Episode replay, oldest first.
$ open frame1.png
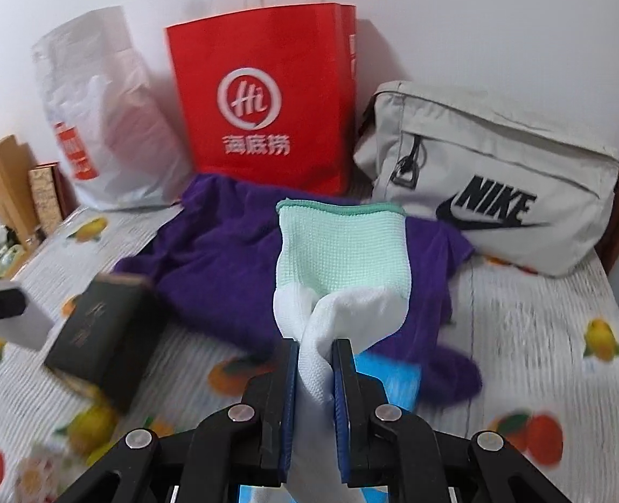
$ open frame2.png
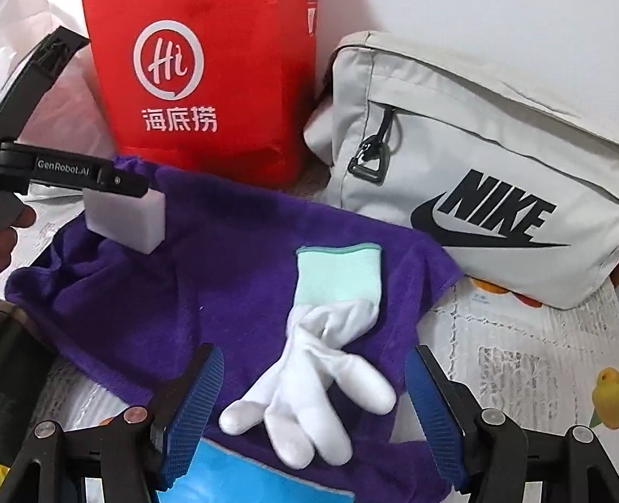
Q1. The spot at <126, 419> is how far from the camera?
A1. Its depth is about 68 millimetres.

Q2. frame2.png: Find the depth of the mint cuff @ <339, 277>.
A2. It's 258 millimetres away.

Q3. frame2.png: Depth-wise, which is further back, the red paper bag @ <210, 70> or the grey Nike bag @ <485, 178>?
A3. The red paper bag is further away.

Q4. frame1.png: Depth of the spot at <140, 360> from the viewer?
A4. 272 millimetres.

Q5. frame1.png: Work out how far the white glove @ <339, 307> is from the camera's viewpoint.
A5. Estimated at 130 millimetres.

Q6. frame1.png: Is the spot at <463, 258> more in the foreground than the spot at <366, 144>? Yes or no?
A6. Yes.

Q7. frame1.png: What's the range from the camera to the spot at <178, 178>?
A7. That's 490 millimetres.

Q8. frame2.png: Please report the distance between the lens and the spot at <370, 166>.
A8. It's roughly 264 millimetres from the lens.

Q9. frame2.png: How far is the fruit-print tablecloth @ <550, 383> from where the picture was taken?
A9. The fruit-print tablecloth @ <550, 383> sits about 204 millimetres away.

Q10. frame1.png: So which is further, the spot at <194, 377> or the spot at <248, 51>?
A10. Farther: the spot at <248, 51>

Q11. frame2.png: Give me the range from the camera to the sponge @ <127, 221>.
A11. 255 millimetres from the camera.

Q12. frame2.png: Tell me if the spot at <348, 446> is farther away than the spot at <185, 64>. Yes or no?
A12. No.

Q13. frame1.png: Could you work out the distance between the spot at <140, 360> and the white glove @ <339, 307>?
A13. 236 millimetres

